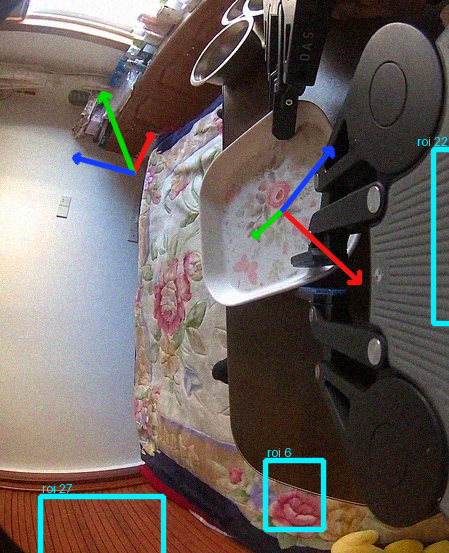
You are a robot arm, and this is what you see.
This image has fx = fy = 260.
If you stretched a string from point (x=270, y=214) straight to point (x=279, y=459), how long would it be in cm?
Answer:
19.2 cm
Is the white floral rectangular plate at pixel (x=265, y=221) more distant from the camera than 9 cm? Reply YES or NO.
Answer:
YES
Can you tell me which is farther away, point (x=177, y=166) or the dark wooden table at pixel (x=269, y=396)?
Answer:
point (x=177, y=166)
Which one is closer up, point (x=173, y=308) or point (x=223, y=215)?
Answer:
point (x=223, y=215)
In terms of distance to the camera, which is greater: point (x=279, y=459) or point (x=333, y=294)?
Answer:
point (x=279, y=459)
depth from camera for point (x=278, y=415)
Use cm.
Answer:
16.7 cm
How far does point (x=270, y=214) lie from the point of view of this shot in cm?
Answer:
19.4 cm
